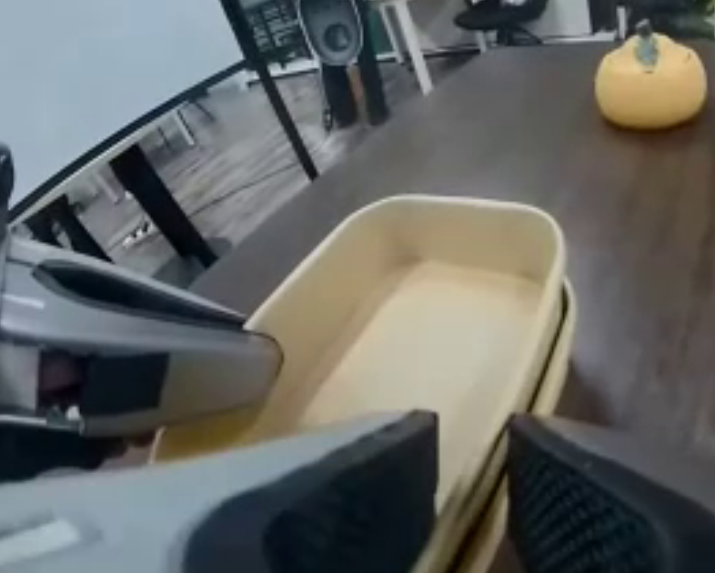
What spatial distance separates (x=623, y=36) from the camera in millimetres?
2121

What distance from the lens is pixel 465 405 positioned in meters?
0.15

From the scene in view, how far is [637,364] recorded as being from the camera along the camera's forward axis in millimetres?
160

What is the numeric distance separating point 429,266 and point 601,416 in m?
0.10

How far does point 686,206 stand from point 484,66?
43.1 cm

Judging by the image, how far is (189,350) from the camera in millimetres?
135

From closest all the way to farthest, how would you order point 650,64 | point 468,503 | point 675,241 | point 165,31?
point 468,503 < point 675,241 < point 650,64 < point 165,31

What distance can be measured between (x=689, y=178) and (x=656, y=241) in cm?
7.3

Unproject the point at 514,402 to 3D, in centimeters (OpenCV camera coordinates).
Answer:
(4.3, 3.4, 11.2)

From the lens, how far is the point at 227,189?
273.3 centimetres

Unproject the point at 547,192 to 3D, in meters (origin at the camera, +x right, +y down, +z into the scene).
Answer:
(0.136, -0.067, 0.271)

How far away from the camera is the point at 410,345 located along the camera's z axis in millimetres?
171

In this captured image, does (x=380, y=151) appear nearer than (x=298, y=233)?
No

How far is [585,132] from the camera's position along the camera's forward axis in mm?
307

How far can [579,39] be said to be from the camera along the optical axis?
7.370ft

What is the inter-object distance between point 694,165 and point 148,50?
0.92m

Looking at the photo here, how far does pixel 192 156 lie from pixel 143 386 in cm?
412.7

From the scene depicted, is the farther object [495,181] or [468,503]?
[495,181]

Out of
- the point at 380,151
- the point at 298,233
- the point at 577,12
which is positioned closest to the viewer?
the point at 298,233

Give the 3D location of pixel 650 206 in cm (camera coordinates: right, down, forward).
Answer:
(18.6, -4.8, 21.6)

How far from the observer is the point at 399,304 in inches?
7.30

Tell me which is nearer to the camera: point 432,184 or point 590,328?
point 590,328

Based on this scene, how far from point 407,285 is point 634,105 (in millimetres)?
250
